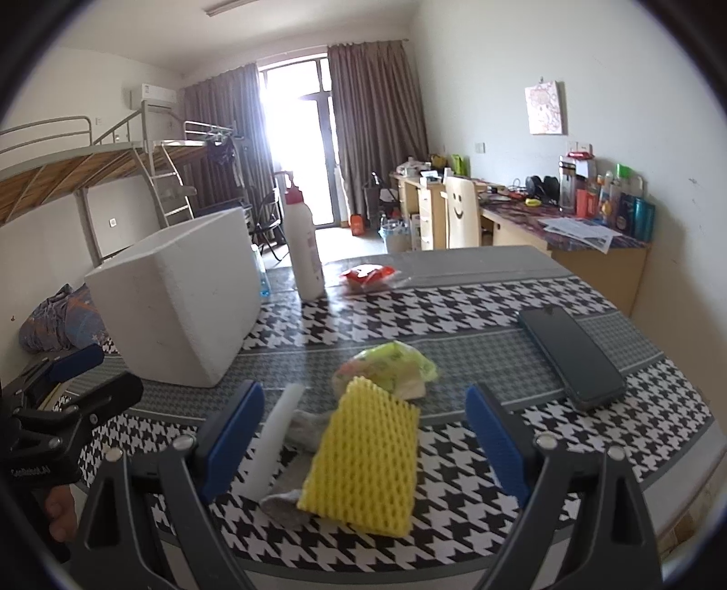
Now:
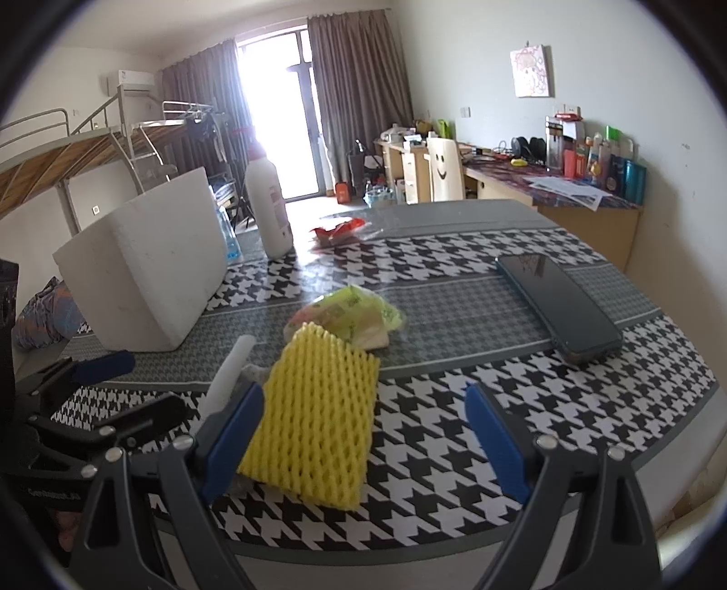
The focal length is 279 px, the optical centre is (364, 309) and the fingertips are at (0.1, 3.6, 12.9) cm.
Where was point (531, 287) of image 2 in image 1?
[547, 339]
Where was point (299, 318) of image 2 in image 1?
[346, 370]
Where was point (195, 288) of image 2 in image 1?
[233, 328]
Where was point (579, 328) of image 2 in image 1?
[588, 378]
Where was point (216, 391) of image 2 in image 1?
[270, 434]
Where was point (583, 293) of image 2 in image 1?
[592, 343]
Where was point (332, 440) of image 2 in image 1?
[387, 480]
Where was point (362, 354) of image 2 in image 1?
[405, 405]
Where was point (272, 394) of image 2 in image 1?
[333, 441]
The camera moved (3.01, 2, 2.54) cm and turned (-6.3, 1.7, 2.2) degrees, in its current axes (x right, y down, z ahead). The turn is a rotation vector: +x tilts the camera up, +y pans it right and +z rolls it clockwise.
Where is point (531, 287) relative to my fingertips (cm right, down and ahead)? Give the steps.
Match in image 1: (547, 339)
Lens distortion: too large to triangulate
Estimated depth: about 23.6 cm
Right of the camera: about 16.3 cm
Down from the camera: about -2.1 cm
From the fingertips = (right, down, depth) - fingertips = (16.3, -2.1, 23.6) - (0.1, 3.6, 12.9) = (16.2, -5.7, 10.7) cm
Would closing now pinch that exact spot? no
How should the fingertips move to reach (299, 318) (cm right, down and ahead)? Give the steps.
Match in image 1: (346, 370)
Lens distortion: small
With the camera's turn undone = (346, 370) rotated by (6.3, -1.7, -2.2) degrees = (340, 339)
Disparity in x = 340 - 299 = 41 px
Pixels from centre = 340 - 364 = -24 px
Depth = (focal length * move right - pixels from centre * move ahead) / disparity = (279 * 3.01 - (-24) * 2.54) / 41 = (839.79 - (-60.96)) / 41 = 900.75 / 41 = 22.0 cm
Right of the camera = (x - centre x) * depth / focal length = (299 - 364) * 22.0 / 279 = -5.1 cm
Down from the camera = (y - centre y) * depth / focal length = (318 - 309) * 22.0 / 279 = 0.7 cm
From the fingertips = (right, down, depth) - fingertips = (-5.1, 0.7, 22.0) - (0.1, 3.6, 12.9) = (-5.2, -2.9, 9.1) cm
Would closing now pinch that exact spot? no
